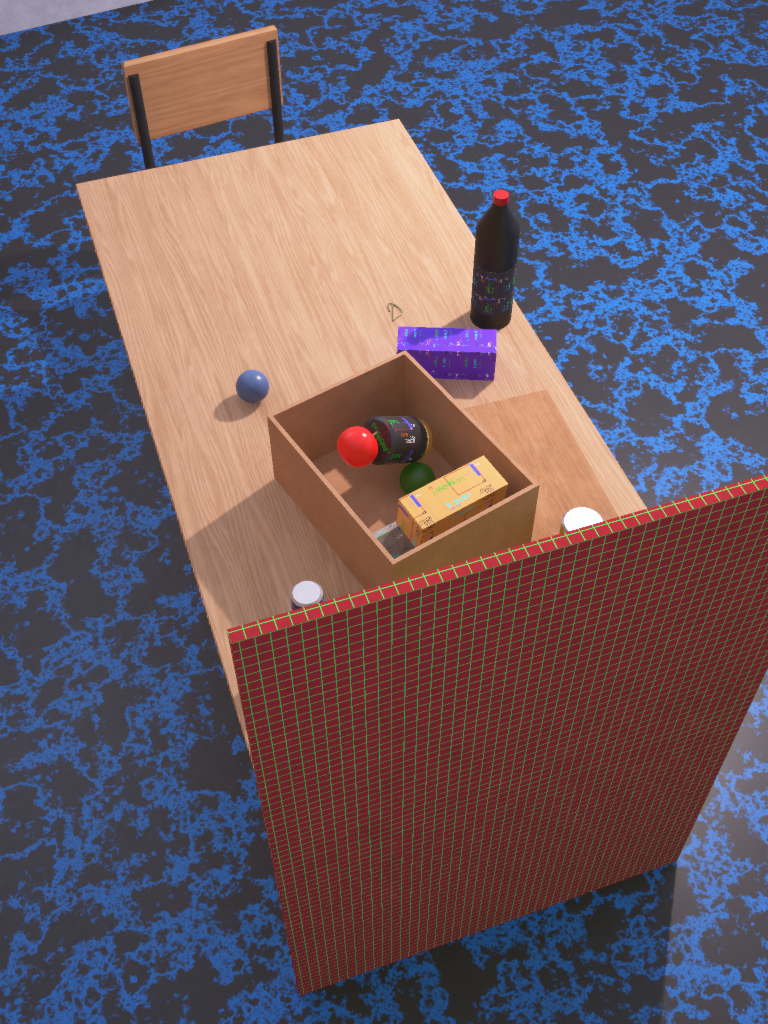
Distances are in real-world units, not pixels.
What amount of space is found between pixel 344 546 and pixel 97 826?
998 millimetres

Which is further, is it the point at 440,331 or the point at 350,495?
the point at 440,331

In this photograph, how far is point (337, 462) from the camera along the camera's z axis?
2.24m

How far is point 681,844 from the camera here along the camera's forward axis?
2.45 m

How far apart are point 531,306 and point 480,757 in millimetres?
2143

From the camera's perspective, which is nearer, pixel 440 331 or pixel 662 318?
pixel 440 331

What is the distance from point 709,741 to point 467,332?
917 mm

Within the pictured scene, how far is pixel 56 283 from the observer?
373.6 centimetres

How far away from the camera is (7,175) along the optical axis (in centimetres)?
410.5

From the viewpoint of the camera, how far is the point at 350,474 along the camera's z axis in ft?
7.28

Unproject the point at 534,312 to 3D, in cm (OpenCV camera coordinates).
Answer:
(46.7, -61.9, 363.8)

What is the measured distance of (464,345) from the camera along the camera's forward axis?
233.9 centimetres

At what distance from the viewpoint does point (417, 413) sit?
225.4 cm

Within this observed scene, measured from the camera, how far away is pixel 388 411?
227.6 cm

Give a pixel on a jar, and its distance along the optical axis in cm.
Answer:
(399, 439), 208.4 cm

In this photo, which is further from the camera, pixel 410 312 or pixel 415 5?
pixel 415 5

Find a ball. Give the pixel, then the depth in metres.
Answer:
(415, 476), 2.134 metres

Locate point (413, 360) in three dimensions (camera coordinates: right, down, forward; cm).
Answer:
(5.5, -28.1, 217.5)

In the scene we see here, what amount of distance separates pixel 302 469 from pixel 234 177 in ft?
3.58
